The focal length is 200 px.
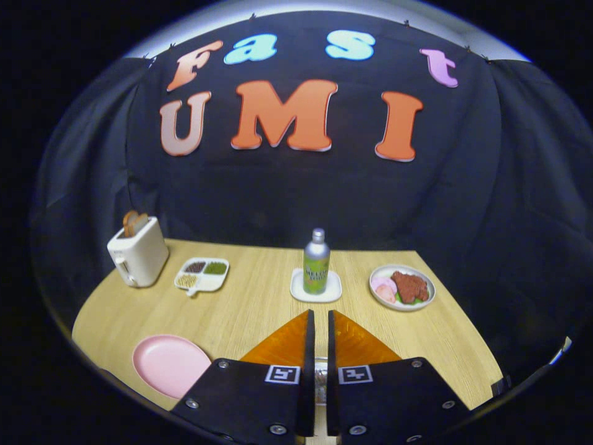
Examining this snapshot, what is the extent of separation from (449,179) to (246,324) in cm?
86.0

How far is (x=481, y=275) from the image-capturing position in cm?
53.1

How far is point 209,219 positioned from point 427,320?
34.05 inches

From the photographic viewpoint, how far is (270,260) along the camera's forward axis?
66.0cm

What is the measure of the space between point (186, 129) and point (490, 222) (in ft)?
4.239

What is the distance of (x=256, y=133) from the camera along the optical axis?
63.6cm

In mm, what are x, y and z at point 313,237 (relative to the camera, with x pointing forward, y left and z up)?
(448, -37, -37)

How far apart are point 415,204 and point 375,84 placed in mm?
536

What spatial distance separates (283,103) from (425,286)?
2.550 feet

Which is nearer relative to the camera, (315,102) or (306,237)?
(315,102)

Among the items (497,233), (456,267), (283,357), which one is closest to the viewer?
(283,357)

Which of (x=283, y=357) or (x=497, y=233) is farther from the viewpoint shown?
(x=497, y=233)

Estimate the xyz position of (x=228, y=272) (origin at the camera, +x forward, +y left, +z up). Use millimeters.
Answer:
(589, 216, -173)

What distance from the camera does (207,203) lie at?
780mm

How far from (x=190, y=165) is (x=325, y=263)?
683 millimetres

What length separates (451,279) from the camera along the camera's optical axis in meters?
0.697

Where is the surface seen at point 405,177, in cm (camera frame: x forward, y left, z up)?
(62.9, -38.1, 19.2)

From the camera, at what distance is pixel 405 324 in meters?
0.354

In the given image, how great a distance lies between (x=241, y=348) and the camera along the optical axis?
32.5cm

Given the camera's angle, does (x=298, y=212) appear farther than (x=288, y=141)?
Yes

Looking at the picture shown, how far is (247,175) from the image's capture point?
2.325ft

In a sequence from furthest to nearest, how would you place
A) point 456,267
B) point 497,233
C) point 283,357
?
point 456,267, point 497,233, point 283,357

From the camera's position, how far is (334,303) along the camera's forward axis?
0.456 metres
